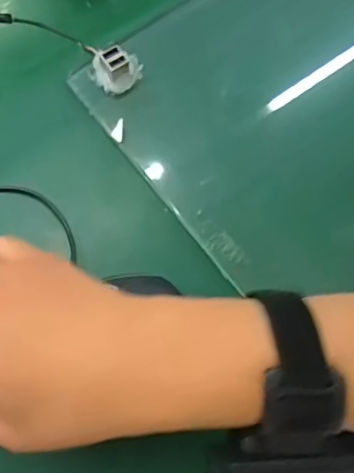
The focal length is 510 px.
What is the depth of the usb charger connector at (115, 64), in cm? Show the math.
Endpoints: (105, 50), (123, 74)
Real span ≈ 2.2 cm
Span in the image = √((123 - 105)² + (74 - 50)²) = 30 px
Depth = focal length × real span / span in the image = 510 × 2.2 / 30 = 37.4 cm
